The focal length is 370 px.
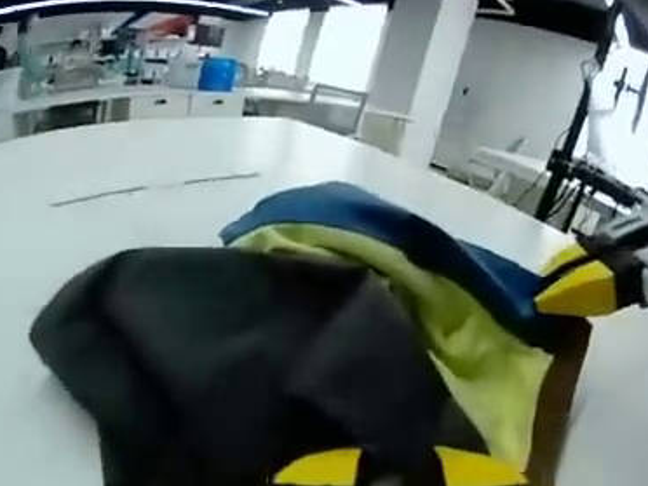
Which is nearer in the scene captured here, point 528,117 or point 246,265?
point 246,265

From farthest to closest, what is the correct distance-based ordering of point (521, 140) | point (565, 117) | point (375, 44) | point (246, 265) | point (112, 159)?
point (375, 44) > point (565, 117) > point (521, 140) > point (112, 159) > point (246, 265)

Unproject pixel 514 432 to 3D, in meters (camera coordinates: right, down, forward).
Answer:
(0.096, 0.097, 0.152)

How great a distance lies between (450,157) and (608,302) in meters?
5.510

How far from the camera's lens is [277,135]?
866 millimetres

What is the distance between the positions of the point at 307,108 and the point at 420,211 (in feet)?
8.459

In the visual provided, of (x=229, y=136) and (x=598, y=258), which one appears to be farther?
(x=229, y=136)

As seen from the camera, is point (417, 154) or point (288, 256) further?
point (417, 154)

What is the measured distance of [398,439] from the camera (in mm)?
115

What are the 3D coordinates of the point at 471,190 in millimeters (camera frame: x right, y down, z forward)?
(299, -115, 716)

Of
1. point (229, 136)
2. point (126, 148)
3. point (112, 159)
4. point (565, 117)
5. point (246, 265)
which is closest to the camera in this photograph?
point (246, 265)

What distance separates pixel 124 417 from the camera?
0.409 feet

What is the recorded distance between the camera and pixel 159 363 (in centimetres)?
12.6

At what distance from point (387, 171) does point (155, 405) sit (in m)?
0.643

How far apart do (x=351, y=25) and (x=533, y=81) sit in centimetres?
303.3

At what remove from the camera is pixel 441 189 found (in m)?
0.667

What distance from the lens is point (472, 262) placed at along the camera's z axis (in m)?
0.195

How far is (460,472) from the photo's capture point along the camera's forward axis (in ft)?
0.268

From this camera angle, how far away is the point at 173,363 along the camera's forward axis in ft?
0.411

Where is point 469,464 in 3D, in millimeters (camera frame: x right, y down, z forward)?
(41, 64, 87)

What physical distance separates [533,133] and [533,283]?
514.2 cm

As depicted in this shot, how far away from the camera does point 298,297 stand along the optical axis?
151mm

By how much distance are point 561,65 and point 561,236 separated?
4928 mm
